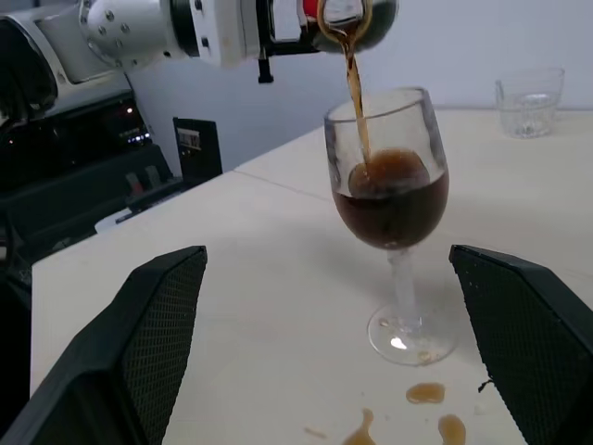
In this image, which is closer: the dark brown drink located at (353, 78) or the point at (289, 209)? dark brown drink located at (353, 78)
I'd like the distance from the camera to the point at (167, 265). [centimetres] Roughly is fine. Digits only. 8
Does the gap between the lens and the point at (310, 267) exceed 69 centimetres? No.
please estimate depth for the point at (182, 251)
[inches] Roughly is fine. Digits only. 4
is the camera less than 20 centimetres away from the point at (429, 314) No.
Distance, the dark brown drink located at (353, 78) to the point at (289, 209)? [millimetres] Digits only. 312
